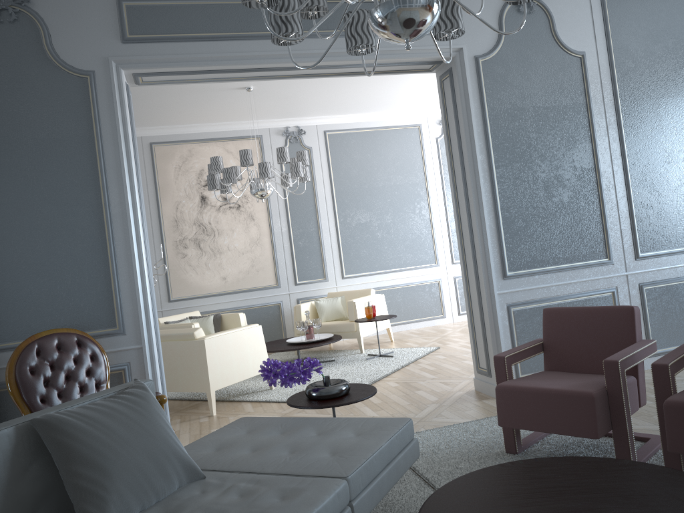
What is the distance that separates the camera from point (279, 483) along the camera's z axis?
5.72 ft

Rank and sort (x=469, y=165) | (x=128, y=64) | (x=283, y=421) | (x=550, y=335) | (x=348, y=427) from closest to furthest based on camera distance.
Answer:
(x=348, y=427) → (x=283, y=421) → (x=550, y=335) → (x=128, y=64) → (x=469, y=165)

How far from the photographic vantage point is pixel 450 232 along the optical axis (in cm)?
764

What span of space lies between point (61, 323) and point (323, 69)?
209 centimetres

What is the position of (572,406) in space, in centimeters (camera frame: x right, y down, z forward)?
(92, 64, 237)

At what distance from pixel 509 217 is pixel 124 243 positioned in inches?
91.9

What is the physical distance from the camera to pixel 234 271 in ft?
22.8

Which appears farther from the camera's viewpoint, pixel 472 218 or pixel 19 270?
pixel 472 218

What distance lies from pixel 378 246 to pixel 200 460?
547 centimetres

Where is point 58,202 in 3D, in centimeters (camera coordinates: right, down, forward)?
(-151, -23, 315)

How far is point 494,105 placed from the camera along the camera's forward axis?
3.81 m

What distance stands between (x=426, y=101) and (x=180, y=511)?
6.23 meters

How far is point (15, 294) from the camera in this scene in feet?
10.1

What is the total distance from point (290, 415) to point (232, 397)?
0.88m

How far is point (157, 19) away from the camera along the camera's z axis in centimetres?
332

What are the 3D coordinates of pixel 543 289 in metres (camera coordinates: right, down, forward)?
(1.30, 0.28, 3.83)

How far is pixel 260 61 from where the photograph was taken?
3.46 m

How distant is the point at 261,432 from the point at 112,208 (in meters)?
1.60

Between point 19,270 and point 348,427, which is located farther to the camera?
point 19,270

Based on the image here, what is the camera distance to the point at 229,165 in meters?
6.99

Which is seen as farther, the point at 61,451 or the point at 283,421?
the point at 283,421

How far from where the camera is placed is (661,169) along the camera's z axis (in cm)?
410

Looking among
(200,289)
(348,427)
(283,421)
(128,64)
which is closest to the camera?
(348,427)
